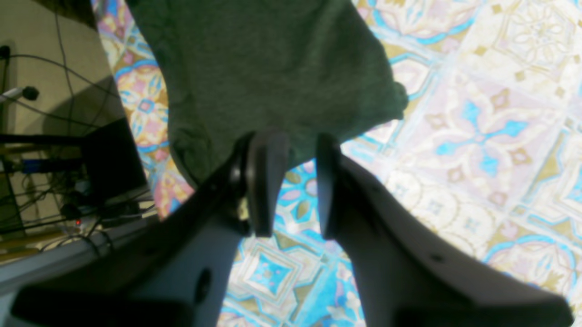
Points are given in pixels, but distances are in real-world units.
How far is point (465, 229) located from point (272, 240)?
0.502 ft

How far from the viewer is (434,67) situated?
0.19 meters

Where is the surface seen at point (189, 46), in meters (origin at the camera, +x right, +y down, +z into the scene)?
(-0.089, -0.102, 0.216)

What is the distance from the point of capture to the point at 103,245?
9.30 inches

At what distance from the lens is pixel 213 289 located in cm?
7.6

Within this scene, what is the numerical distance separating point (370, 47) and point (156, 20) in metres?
0.19

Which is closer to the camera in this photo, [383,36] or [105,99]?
[383,36]

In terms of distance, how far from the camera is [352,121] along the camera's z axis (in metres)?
0.19

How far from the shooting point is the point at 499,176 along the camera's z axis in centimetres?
18.3

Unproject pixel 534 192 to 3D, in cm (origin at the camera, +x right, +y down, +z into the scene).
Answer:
(17.8, 2.1, 18.0)

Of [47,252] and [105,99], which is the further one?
[105,99]

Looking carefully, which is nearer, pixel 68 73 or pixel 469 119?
pixel 469 119

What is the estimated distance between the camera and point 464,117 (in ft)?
0.61

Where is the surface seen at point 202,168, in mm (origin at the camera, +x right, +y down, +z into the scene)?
(-73, 4, 205)

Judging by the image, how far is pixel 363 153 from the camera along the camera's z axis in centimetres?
20.1

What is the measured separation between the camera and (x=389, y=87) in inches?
7.40

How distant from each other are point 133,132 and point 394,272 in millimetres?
256

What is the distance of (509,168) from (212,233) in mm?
214

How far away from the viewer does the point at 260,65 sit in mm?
209

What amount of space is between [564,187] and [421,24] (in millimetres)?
157

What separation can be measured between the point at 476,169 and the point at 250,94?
0.18 metres
